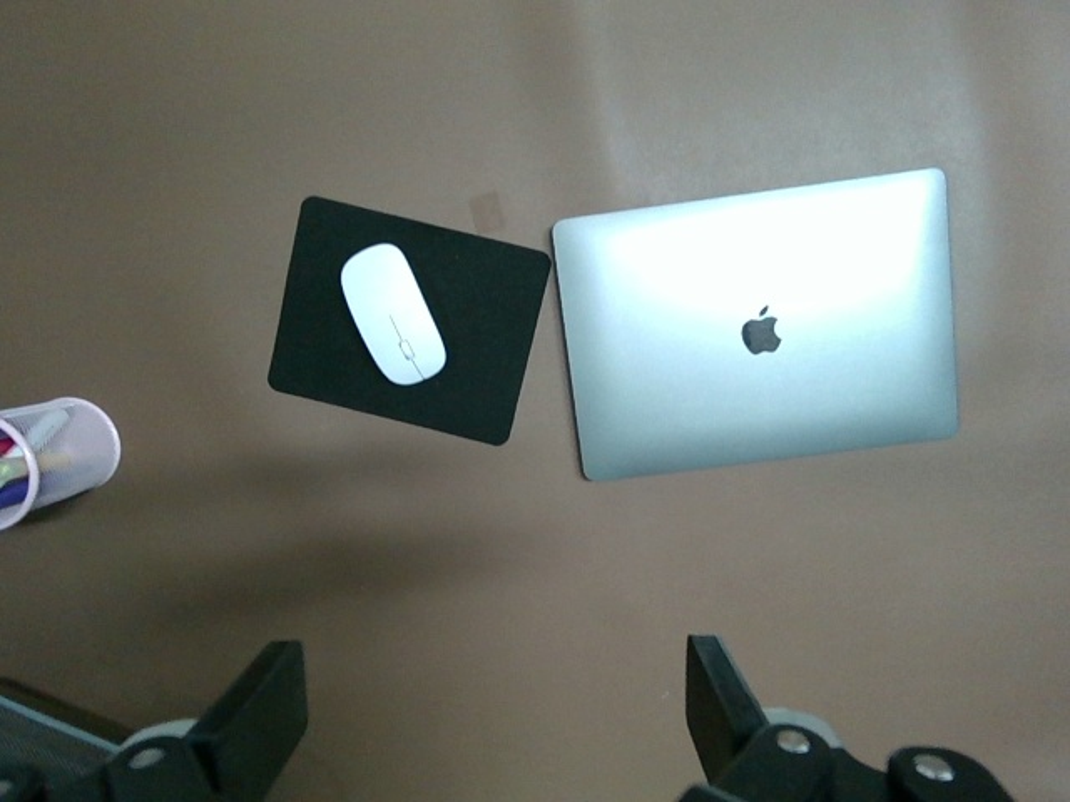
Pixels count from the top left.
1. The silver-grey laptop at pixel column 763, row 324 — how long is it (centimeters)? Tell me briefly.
Judging from the image, the silver-grey laptop at pixel column 763, row 324 is about 30.0cm long.
